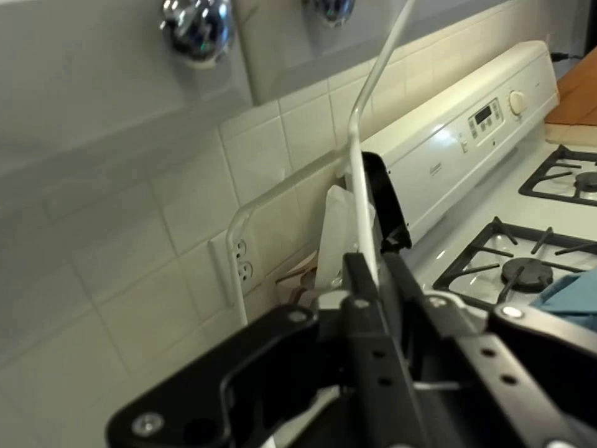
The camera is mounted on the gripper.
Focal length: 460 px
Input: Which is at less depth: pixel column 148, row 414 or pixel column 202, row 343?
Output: Closer: pixel column 148, row 414
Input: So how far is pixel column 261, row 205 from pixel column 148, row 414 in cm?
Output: ~57.3cm
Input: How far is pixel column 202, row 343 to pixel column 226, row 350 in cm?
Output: That's roughly 55.5cm.
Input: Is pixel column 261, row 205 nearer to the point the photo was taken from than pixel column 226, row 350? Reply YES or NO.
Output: NO.
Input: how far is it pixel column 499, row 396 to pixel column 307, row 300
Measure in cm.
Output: Looks like 53.5cm.
